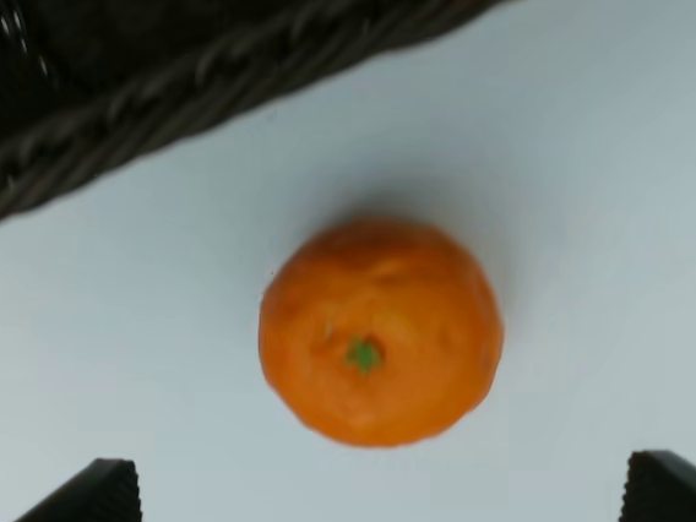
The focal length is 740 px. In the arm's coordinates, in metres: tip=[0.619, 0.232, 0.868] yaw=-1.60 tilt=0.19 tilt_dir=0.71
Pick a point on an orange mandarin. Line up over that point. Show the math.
Orange mandarin: at (379, 331)
Going straight down, the gripper lands at: (406, 333)
Gap right in the picture ≈ -0.008 m
Gap up in the picture ≈ 0.000 m
Picture right, in the arm's axes = (cos(yaw), sin(yaw)) = (cos(-1.60), sin(-1.60)) = (-0.029, -1.000)
Picture up, in the arm's axes = (-sin(yaw), cos(yaw)) = (1.000, -0.029)
Move = gap right · picture right + gap up · picture up = -0.008 · (-0.029, -1.000) + 0.000 · (1.000, -0.029) = (0.000, 0.008) m
New position = tip + move = (0.619, 0.232) + (0.000, 0.008) = (0.619, 0.240) m
Length of the move = √(0.000² + 0.008²) = 0.008 m
Already lined up (within 0.02 m)? 0.008 < 0.02, so yes
